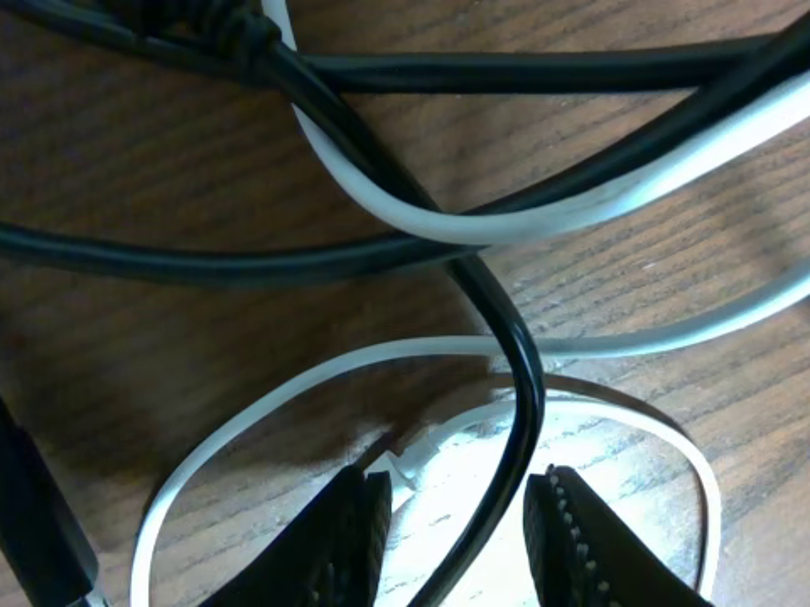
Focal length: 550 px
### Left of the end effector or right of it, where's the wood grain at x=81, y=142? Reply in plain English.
The wood grain at x=81, y=142 is positioned to the gripper's left.

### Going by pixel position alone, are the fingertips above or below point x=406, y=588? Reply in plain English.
In the image, the fingertips are above point x=406, y=588.

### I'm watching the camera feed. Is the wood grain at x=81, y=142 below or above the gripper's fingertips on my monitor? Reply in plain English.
In the picture, the wood grain at x=81, y=142 is above the gripper's fingertips.

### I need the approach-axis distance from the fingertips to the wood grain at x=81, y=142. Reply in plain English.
Measured along the approach axis, the fingertips are short of the wood grain at x=81, y=142 by 1.4 centimetres.

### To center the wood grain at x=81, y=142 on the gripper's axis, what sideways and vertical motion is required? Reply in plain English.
To center the wood grain at x=81, y=142 on the tool axis, the gripper moves 5.6 centimetres to the left and 5.8 centimetres up.

